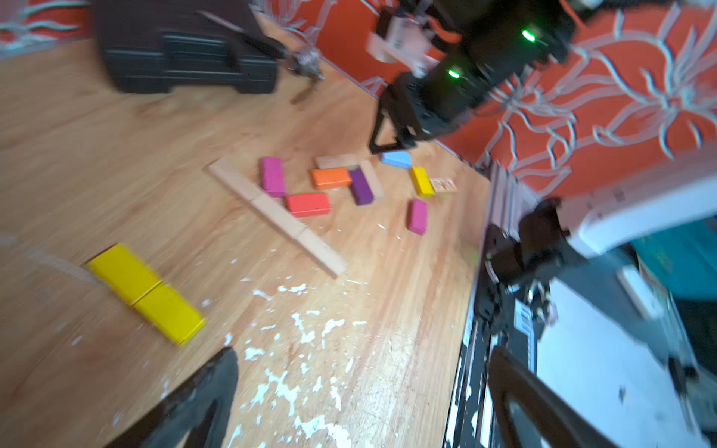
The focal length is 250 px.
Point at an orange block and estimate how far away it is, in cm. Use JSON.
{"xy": [332, 178], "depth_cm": 41.2}
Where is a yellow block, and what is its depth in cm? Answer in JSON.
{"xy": [419, 176], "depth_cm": 49.6}
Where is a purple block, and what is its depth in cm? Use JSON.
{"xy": [362, 192], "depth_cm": 42.2}
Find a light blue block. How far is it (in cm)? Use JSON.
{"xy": [402, 161], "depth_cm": 50.3}
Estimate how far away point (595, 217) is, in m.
0.317
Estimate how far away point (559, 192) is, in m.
0.654
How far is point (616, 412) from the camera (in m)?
0.410
